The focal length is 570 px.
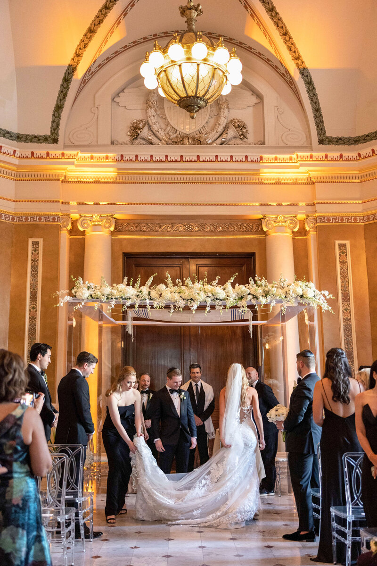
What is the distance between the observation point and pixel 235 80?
23.2 feet

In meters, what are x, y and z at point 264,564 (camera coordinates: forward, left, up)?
(4.91, -0.66, -2.44)

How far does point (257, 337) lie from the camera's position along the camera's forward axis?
10648 millimetres

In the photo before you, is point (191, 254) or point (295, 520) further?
point (191, 254)

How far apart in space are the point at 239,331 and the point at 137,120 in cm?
449

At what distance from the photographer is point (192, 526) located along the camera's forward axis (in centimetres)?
624

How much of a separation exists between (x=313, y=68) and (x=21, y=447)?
9.50 meters

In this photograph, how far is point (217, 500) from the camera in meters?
6.40

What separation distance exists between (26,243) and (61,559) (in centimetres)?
626

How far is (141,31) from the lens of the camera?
1070 centimetres

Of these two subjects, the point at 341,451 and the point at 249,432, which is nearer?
the point at 341,451

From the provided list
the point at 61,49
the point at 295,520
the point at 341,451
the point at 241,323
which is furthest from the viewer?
the point at 61,49

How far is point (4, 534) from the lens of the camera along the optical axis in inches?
115

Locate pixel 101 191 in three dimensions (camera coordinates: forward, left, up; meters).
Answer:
(10.59, 1.64, 1.71)

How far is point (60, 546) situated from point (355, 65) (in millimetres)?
9370

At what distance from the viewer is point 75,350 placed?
24.7 ft

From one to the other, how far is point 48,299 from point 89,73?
14.3 feet

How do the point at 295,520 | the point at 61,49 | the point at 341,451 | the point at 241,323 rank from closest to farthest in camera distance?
the point at 341,451
the point at 295,520
the point at 241,323
the point at 61,49

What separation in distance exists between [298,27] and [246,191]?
9.86ft

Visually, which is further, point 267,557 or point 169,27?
point 169,27

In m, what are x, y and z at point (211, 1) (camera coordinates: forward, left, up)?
(10.10, -0.42, 5.02)

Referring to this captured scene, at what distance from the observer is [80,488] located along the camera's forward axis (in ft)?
17.8

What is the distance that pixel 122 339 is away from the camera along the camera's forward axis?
27.9 feet
